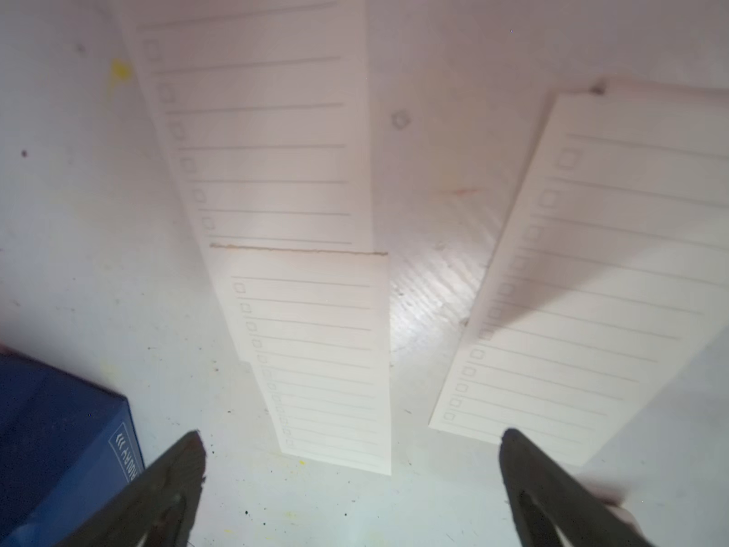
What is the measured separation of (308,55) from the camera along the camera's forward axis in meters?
0.080

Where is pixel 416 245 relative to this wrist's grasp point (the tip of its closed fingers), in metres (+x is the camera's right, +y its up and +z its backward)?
(0.020, 0.059, -0.008)

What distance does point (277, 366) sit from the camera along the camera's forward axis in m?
0.153

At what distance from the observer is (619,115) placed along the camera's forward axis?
0.246 ft

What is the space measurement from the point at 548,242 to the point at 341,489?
0.205m

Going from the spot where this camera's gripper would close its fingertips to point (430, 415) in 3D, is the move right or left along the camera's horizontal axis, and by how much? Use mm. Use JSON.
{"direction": "right", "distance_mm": 34}

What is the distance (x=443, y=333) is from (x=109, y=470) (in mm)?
251

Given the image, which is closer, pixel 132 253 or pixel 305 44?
pixel 305 44

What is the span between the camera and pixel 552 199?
0.088 meters

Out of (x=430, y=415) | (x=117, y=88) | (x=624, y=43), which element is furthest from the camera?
(x=430, y=415)

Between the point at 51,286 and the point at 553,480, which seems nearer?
the point at 553,480

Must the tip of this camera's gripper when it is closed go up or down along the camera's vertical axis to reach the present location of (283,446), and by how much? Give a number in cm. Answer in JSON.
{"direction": "down", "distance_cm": 5.4}

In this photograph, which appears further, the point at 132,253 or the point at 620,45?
the point at 132,253

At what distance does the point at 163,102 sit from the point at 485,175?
0.101 metres

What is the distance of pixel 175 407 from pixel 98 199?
0.138m

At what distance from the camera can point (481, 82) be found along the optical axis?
0.077m

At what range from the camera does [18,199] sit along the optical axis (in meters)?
0.128

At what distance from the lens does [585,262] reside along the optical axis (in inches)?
3.76

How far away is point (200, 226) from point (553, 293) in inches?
5.08

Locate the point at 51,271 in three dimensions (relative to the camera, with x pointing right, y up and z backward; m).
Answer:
(-0.160, 0.001, -0.151)

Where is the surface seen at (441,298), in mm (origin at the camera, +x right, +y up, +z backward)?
(28, -9, -113)

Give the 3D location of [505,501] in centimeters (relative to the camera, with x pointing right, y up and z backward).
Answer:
(8.0, -12.2, -17.8)

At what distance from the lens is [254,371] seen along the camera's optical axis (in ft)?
0.521

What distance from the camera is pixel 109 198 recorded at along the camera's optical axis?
0.388 feet

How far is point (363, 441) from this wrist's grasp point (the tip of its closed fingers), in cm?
8.8

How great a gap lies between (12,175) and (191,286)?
8.2 cm

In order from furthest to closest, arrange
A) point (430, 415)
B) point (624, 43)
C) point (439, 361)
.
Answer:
point (430, 415)
point (439, 361)
point (624, 43)
